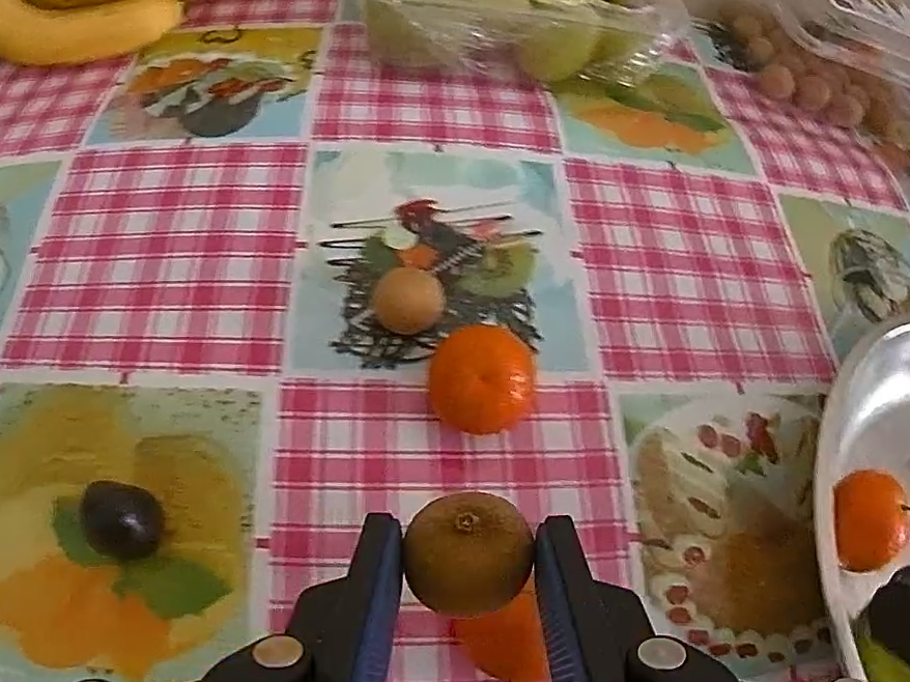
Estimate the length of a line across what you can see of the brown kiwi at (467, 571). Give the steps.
True size ~ 2.4 cm
Edge pixels: (467, 492), (467, 616)
Apparent size = 616 - 492 = 124 px
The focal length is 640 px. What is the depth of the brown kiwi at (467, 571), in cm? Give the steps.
Depth = focal length * true size / apparent size = 640 * 2.4 / 124 = 12.4 cm
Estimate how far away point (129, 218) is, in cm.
25.4
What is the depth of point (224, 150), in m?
0.279
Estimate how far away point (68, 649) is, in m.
0.167
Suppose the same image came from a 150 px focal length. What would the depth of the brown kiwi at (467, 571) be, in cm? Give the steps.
Depth = focal length * true size / apparent size = 150 * 2.4 / 124 = 2.9 cm
